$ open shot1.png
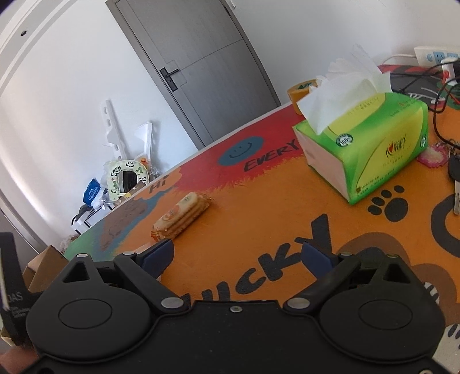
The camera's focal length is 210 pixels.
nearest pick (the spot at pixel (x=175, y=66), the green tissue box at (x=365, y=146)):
green tissue box at (x=365, y=146)
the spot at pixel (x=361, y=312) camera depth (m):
0.05
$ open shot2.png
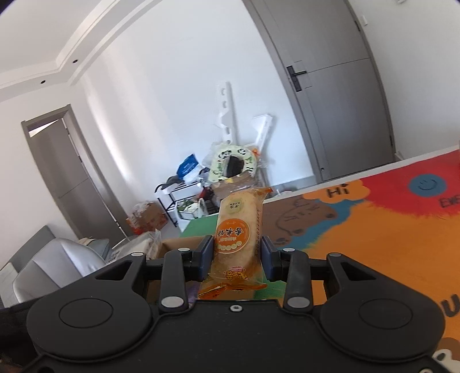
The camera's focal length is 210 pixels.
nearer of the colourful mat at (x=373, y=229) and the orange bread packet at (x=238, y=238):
orange bread packet
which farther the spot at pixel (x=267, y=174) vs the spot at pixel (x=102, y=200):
spot at pixel (x=102, y=200)
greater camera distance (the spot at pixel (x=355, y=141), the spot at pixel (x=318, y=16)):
spot at pixel (x=355, y=141)
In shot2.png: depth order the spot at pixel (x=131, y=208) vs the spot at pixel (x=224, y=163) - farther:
spot at pixel (x=131, y=208)
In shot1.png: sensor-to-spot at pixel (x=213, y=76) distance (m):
1.63
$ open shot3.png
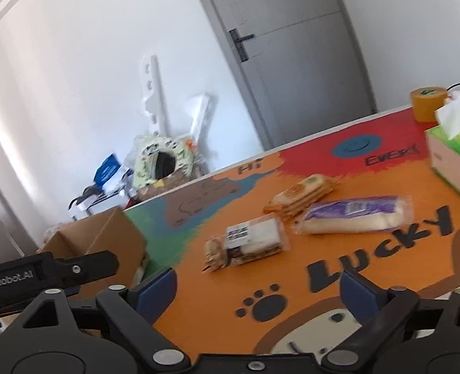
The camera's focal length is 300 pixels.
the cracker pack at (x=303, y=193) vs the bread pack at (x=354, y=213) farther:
cracker pack
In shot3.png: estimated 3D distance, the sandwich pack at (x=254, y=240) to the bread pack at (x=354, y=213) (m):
0.11
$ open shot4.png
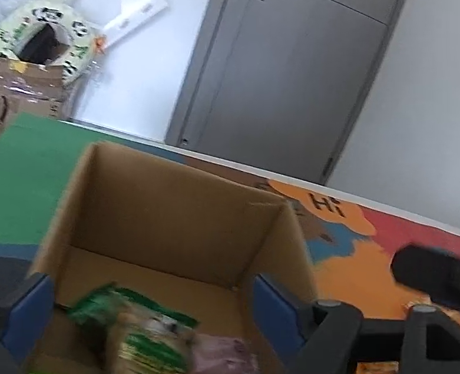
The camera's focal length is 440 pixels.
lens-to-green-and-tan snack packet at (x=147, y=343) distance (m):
0.23
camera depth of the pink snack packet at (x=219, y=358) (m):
0.27
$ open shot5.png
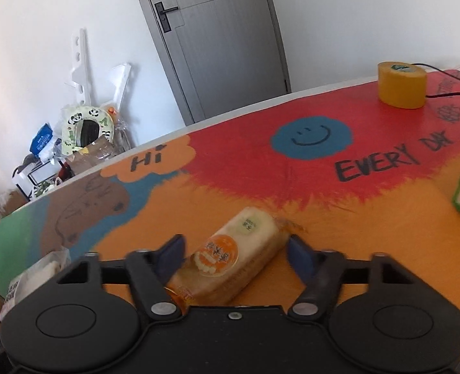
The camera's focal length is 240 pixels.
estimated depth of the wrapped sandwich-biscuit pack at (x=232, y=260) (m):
0.14
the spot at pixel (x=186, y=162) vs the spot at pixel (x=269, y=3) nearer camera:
spot at pixel (x=186, y=162)
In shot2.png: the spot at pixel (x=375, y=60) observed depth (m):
1.27
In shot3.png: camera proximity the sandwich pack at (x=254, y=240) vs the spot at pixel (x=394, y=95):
sandwich pack at (x=254, y=240)
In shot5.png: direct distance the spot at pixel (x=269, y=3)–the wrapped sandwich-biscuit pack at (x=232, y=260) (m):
1.78
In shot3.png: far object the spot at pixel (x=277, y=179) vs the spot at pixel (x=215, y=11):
spot at pixel (x=215, y=11)
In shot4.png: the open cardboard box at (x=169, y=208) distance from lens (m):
0.32
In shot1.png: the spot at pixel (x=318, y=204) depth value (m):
0.21
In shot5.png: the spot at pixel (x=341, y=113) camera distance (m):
0.28
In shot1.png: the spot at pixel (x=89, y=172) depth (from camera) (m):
1.78
